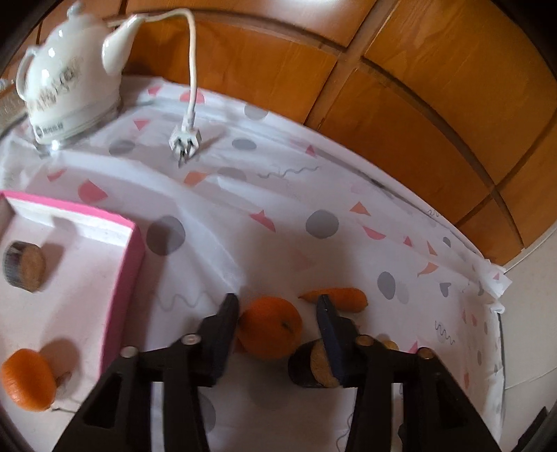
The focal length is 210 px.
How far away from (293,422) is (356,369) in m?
0.085

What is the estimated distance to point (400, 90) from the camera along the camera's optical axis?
0.205m

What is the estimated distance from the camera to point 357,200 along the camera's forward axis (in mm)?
259

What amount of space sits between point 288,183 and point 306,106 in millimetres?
138

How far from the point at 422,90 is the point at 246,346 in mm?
359

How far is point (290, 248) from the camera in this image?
0.585ft

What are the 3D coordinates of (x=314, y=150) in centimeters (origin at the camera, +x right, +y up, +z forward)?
(5.2, 12.7, 27.4)

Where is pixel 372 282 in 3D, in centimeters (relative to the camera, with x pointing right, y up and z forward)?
(9.8, -4.1, 20.2)

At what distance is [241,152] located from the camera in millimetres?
228

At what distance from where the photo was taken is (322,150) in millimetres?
279

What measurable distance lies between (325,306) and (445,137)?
342mm

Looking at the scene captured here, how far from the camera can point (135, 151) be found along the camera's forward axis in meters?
0.171

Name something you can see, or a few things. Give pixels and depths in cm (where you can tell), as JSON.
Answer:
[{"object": "orange", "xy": [270, 327], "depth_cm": 10.8}, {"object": "pink box", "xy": [122, 285], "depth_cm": 9.3}, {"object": "white kettle", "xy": [70, 80]}, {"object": "carrot", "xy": [338, 297], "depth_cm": 16.0}, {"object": "dark cut chunk", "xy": [313, 365], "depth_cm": 11.0}]

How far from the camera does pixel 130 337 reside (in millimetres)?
96

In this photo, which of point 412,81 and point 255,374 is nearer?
point 255,374

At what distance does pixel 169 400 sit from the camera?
0.147 ft

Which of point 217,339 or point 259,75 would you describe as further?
point 259,75

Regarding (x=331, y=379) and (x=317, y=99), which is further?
(x=317, y=99)
